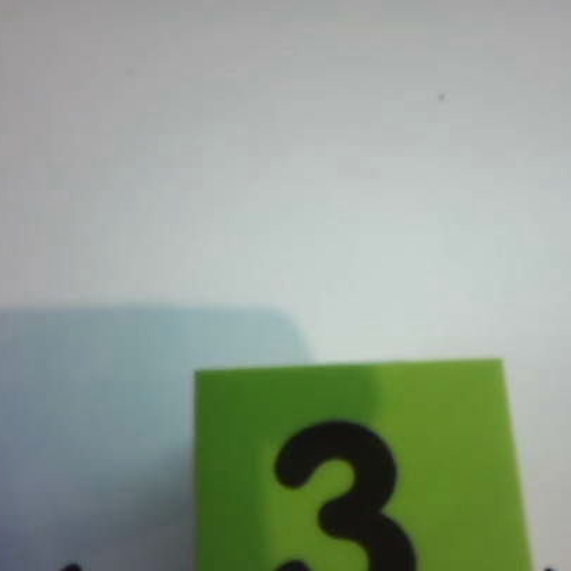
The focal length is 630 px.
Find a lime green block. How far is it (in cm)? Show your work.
Position in the image: (385, 455)
Opposite edges: (196, 515), (522, 515)
Size in the image = 522 − 196 = 326 px
True size ≈ 4.7 cm
Depth = focal length × true size ÷ size in the image = 630 × 4.7 ÷ 326 = 9.1 cm
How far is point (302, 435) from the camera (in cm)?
9.4
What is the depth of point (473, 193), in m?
0.17
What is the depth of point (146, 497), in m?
0.14
